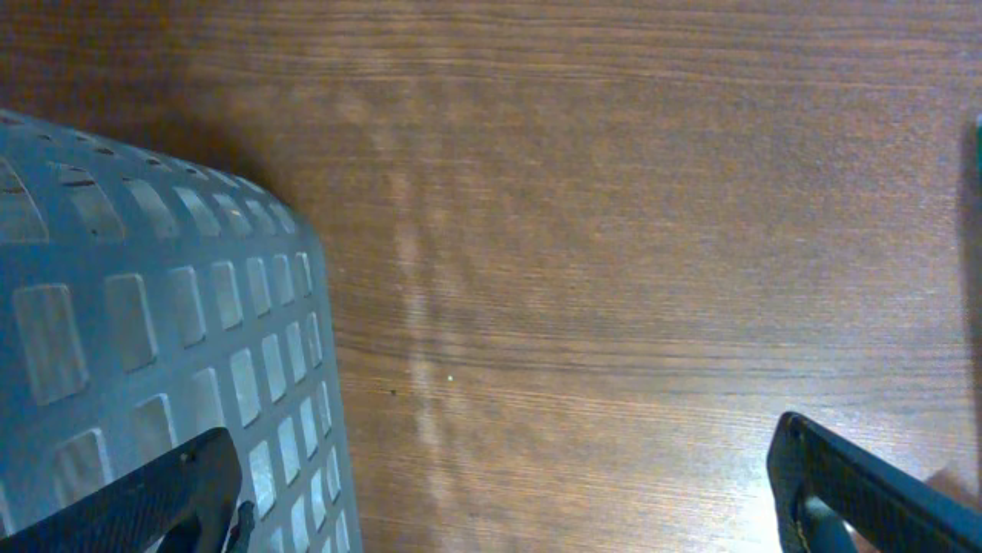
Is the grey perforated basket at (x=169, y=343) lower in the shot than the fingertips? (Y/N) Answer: N
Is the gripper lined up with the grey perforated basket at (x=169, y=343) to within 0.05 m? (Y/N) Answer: N
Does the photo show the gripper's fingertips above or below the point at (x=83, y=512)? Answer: above
